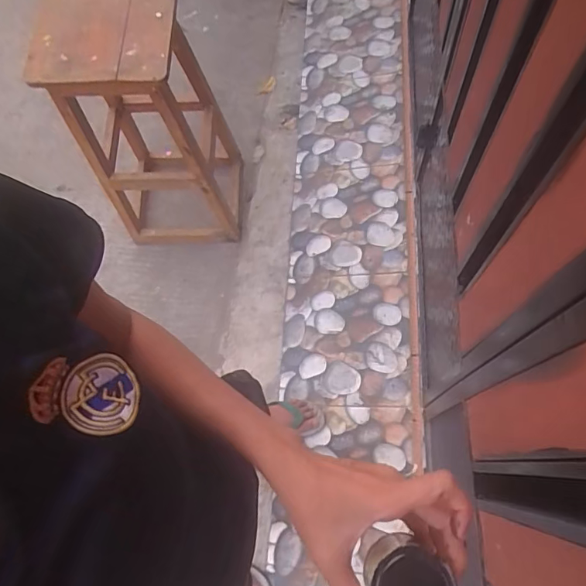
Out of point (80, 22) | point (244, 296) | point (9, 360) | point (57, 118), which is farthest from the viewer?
point (57, 118)

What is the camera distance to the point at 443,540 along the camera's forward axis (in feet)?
1.06

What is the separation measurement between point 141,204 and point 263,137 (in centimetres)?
53.0

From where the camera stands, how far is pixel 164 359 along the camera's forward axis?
392mm

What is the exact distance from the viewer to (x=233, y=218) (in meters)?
1.54

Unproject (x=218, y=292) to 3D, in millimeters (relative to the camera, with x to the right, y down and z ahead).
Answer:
(-249, -4, 1562)

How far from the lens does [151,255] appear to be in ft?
5.37

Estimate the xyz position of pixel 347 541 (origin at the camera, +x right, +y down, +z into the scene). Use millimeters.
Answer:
(37, 167, 314)

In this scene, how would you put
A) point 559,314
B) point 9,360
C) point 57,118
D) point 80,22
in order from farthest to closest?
point 57,118 > point 80,22 > point 559,314 > point 9,360

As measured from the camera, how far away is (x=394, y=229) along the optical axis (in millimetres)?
1439

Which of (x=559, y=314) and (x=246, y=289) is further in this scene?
(x=246, y=289)

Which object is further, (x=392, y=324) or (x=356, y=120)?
(x=356, y=120)

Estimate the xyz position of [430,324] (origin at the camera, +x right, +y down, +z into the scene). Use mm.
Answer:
(359, 83, 1192)

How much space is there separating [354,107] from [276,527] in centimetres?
138.4

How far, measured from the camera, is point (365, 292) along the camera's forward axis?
4.633 feet

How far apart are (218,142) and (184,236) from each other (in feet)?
1.12

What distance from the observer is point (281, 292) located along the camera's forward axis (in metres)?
1.49

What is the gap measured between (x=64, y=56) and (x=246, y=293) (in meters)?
0.81

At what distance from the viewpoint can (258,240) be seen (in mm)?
1597

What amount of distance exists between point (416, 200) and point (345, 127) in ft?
1.39

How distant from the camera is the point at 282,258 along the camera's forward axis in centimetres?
151.8

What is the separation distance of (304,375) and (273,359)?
0.11 m
